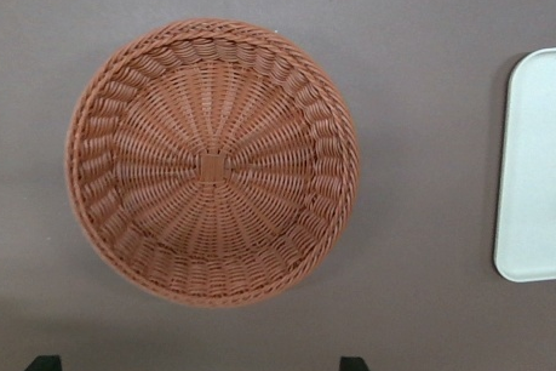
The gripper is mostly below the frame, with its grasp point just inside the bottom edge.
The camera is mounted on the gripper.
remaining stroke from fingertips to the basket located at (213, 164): 355 millimetres.
